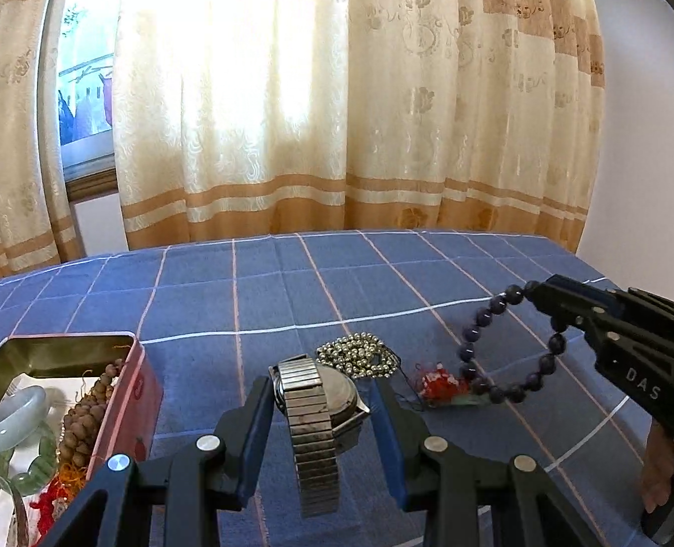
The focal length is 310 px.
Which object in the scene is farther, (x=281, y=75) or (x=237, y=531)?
(x=281, y=75)

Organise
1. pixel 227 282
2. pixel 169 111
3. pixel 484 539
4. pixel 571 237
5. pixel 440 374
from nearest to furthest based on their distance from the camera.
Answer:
pixel 484 539 → pixel 440 374 → pixel 227 282 → pixel 169 111 → pixel 571 237

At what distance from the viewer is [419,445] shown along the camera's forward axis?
0.073 meters

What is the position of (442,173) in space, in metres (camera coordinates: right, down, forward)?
(0.291, -0.279, 0.781)

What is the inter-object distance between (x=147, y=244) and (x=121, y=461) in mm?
709

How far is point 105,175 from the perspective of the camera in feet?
1.958

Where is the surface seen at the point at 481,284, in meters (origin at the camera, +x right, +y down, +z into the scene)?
(0.171, 0.010, 0.336)

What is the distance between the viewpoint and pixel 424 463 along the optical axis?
6.9 centimetres

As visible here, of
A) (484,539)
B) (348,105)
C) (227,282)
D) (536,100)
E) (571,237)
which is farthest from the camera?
(571,237)

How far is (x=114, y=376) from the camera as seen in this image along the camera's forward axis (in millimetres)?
132

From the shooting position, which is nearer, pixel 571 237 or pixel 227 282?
pixel 227 282

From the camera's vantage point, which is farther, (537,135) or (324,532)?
(537,135)

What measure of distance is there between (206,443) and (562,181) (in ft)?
4.565

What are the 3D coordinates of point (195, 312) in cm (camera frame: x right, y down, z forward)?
(-12.6, 3.3, 25.2)

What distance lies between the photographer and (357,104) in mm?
675

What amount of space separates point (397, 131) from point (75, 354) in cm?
78.9

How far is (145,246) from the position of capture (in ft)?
2.068

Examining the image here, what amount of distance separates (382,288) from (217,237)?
49.5 cm

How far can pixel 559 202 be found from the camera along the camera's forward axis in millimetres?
1013

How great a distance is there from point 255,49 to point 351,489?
743 millimetres

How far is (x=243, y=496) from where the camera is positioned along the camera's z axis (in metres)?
0.058

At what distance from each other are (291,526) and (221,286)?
0.768 feet

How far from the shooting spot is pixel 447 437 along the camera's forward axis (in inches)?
6.30
